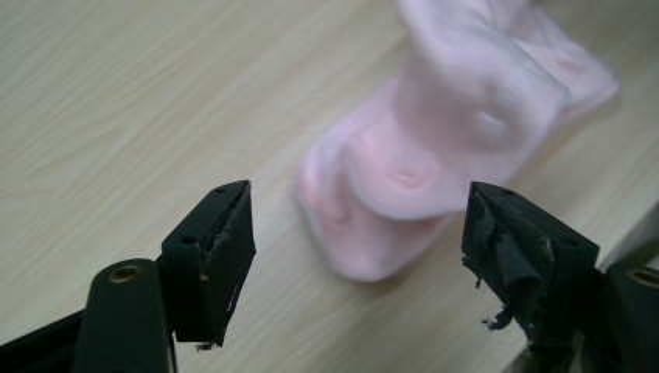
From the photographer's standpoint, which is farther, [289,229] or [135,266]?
[289,229]

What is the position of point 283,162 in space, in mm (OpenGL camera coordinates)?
(-25, 13, -186)

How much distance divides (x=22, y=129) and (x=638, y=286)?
1.073ft

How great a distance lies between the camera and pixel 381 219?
16.4cm

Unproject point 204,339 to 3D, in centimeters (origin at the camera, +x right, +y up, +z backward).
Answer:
(-2.7, -3.3, -7.2)

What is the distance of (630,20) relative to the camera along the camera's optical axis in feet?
0.594

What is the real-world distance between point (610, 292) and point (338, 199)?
120 millimetres

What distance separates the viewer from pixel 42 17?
28.1 cm

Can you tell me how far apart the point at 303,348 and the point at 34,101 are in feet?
0.856

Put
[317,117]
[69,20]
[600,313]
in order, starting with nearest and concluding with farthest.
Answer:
[600,313], [317,117], [69,20]

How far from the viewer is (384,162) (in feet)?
0.553

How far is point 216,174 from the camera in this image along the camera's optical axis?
19.2 centimetres

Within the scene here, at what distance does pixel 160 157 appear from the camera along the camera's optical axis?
20.4 centimetres

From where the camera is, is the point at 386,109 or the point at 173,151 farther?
the point at 173,151

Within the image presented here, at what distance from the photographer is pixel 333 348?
5.77 inches

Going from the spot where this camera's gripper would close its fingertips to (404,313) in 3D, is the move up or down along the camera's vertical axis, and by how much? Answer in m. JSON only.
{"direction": "down", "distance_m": 0.048}

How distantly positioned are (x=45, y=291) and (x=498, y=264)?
0.226m

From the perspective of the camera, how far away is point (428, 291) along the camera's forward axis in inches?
5.85

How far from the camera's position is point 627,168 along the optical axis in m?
0.153

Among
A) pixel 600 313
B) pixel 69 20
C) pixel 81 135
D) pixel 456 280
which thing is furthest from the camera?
pixel 69 20

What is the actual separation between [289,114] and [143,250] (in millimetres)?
111

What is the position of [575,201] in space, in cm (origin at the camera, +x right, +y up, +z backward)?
(11.2, -0.7, -15.2)

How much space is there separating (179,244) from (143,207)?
14.7 centimetres

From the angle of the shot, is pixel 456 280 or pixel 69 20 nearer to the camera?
pixel 456 280

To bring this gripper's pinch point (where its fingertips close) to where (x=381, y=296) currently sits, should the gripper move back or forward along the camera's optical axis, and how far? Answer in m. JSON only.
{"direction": "forward", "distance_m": 0.038}

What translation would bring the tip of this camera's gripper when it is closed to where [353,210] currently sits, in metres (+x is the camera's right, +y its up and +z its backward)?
(0.002, -0.004, -0.054)

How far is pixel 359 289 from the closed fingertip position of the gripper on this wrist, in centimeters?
5.7
